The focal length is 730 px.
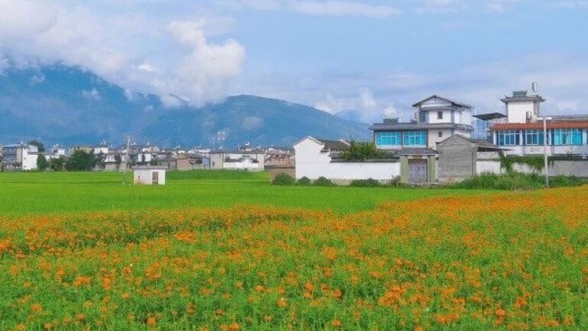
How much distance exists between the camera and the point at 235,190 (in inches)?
1750

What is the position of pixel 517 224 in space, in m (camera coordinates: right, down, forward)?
(5.36, 1.41, 18.03)

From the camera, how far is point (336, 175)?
58.6m

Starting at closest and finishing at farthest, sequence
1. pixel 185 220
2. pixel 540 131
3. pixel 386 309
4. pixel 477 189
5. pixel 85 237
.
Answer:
1. pixel 386 309
2. pixel 85 237
3. pixel 185 220
4. pixel 477 189
5. pixel 540 131

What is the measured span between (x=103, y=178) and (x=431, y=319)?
71.9 m

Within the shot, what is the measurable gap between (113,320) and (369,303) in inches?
128

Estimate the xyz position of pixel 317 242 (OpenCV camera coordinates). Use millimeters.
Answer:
(465, 1540, 14693)

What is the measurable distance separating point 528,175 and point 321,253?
4713 centimetres

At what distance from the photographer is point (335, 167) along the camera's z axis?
5882 cm

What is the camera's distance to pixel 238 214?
71.6 ft

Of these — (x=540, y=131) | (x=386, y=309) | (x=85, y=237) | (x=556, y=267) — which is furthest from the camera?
(x=540, y=131)

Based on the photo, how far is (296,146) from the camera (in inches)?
2389

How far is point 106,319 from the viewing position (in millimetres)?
8306

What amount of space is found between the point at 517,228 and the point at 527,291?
703 centimetres

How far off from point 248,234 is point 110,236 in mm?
3564

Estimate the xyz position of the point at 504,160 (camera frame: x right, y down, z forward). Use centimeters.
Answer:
(1616, -41, 5740)

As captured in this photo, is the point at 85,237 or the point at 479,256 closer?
the point at 479,256

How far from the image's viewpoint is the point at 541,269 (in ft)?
38.2

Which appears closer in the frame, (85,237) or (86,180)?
(85,237)

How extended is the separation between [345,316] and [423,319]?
88cm

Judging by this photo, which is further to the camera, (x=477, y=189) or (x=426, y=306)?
(x=477, y=189)

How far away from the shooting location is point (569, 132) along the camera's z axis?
63.4 metres

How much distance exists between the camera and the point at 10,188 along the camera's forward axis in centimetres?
4680
